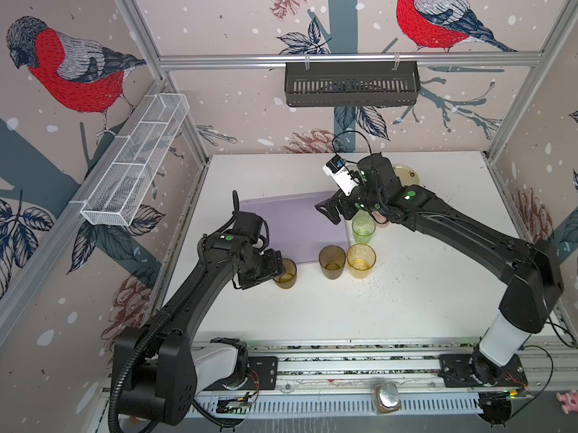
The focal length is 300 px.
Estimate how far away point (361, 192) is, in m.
0.68
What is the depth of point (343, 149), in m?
1.25
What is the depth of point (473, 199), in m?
1.10
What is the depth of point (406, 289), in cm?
88.5
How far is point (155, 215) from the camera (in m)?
0.96
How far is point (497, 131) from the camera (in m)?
1.19
